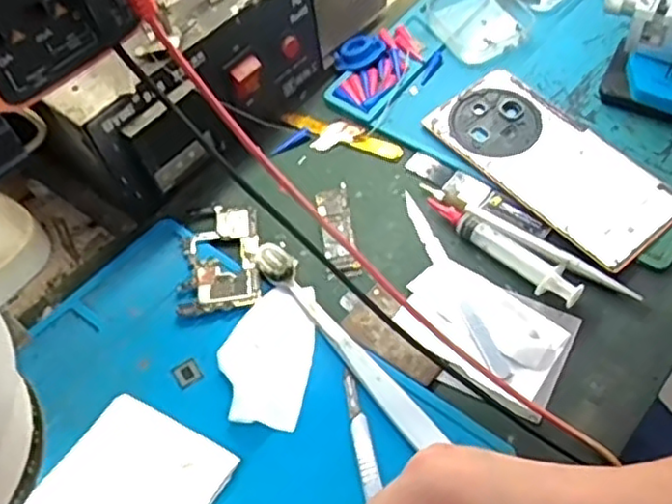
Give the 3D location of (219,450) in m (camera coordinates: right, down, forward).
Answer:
(-0.056, 0.097, 0.339)

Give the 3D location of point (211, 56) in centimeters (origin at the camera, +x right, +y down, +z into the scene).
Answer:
(-6.6, -10.6, 40.4)

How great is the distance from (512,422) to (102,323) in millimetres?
227

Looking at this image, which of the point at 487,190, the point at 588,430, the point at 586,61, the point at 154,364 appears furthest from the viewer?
the point at 586,61

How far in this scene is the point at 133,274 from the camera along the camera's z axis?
1.342ft

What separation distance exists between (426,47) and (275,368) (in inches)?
10.20

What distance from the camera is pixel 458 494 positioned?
234 mm

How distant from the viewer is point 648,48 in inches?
17.11

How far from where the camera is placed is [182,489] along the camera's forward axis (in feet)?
1.077

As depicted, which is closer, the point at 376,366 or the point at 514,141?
the point at 376,366

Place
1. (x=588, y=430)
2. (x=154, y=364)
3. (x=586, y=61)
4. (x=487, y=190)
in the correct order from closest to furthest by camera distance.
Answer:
1. (x=588, y=430)
2. (x=154, y=364)
3. (x=487, y=190)
4. (x=586, y=61)

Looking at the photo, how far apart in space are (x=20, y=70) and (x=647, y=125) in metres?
0.346

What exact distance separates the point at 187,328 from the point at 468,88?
237 mm

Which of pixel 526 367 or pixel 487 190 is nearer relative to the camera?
pixel 526 367

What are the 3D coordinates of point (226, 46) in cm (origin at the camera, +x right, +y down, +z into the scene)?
(-5.9, -11.3, 40.7)

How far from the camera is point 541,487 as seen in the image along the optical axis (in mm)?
234

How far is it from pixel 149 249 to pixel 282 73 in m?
0.136

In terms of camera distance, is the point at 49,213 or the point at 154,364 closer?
the point at 154,364

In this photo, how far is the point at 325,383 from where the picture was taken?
0.355 metres

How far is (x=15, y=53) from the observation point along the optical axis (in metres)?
0.282

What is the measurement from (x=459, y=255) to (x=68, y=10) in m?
0.221

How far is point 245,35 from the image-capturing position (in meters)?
0.411

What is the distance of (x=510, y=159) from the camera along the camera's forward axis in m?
0.424
